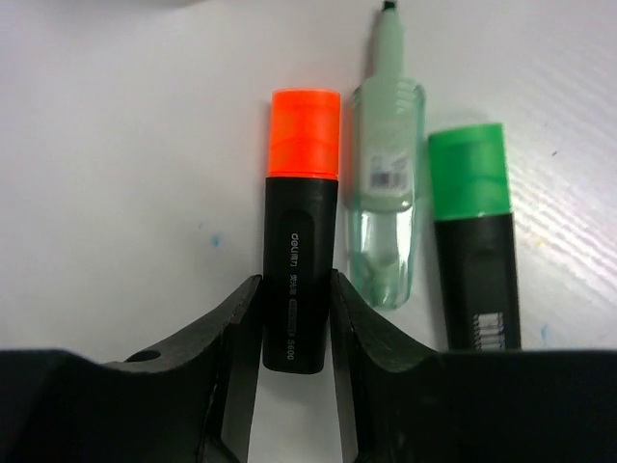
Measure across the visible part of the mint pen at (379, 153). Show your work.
Physical size: about 2.6 cm
Edges: (351, 152), (422, 157)
Size in the image = sqrt((422 - 351)^2 + (157 - 152)^2) = 71 px
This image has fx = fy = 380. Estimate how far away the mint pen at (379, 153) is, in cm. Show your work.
Distance = focal length * physical size / size in the image = 380 * 2.6 / 71 = 13.9 cm
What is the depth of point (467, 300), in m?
0.135
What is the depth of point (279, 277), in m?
0.135
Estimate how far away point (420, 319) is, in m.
0.149
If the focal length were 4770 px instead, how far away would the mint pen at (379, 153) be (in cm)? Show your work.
Distance = focal length * physical size / size in the image = 4770 * 2.6 / 71 = 174.7 cm
